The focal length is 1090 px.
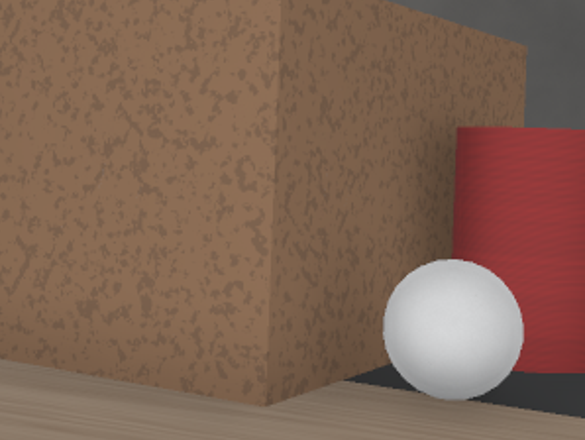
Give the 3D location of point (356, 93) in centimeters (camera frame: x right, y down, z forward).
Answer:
(2.8, -5.6, 47.6)

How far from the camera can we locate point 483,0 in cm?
107.2

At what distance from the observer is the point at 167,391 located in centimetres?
44.5

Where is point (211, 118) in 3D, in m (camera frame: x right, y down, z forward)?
(-0.033, -0.040, 0.433)

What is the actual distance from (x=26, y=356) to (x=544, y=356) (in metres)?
0.238

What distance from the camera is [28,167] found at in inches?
19.03

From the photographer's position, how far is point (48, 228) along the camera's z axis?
478 millimetres

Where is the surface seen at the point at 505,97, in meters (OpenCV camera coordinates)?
(0.126, -0.073, 0.645)

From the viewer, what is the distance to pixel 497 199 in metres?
0.520

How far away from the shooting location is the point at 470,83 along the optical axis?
59.4 centimetres

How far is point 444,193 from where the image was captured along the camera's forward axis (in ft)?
1.873

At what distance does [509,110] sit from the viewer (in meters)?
0.652

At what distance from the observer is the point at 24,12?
0.482m
